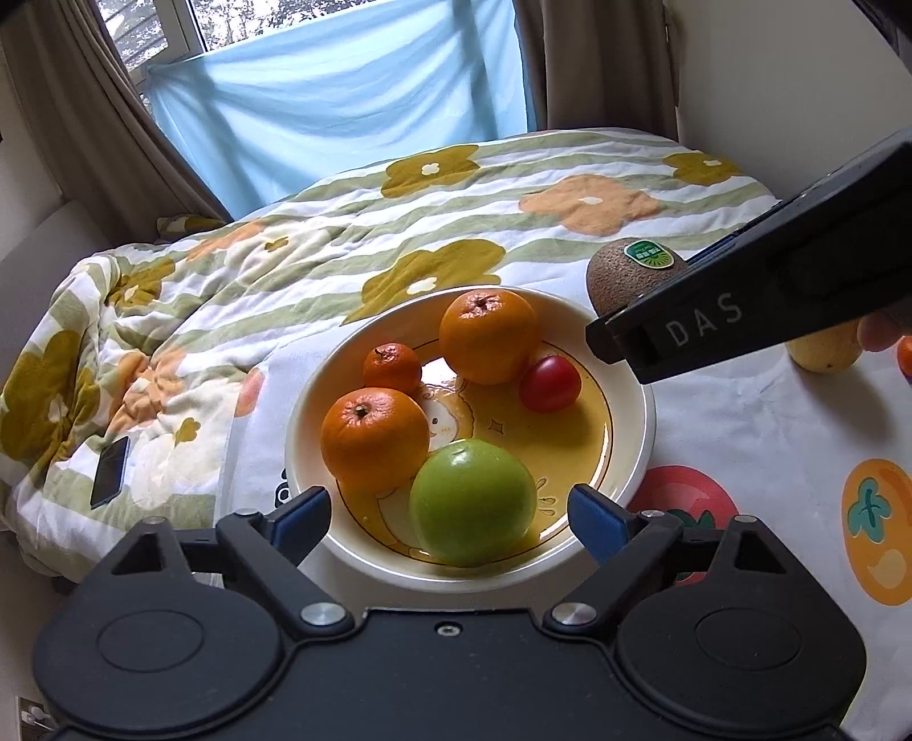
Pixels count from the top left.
1. Towing the green apple and the small mandarin at column 392, row 368 away from the lens together, is the small mandarin at column 392, row 368 the trailing one?
a. no
b. yes
a
2. If the photo were rotated 90 degrees clockwise, would the dark phone appear below or above the small mandarin at column 392, row 368?
a. above
b. below
a
3. Sliding the dark phone toward the small mandarin at column 392, row 368? Push it left or right, as the camera sees it?
a. left
b. right
b
4. To move the white fruit-print cloth at column 770, row 445 farther from the frame's centre, would a left or right pan of the camera help?
a. right
b. left
b
5. Counting pixel rows from the top of the image, which of the green apple or the red tomato at column 550, row 383 has the higher row index?
a. the green apple
b. the red tomato
a
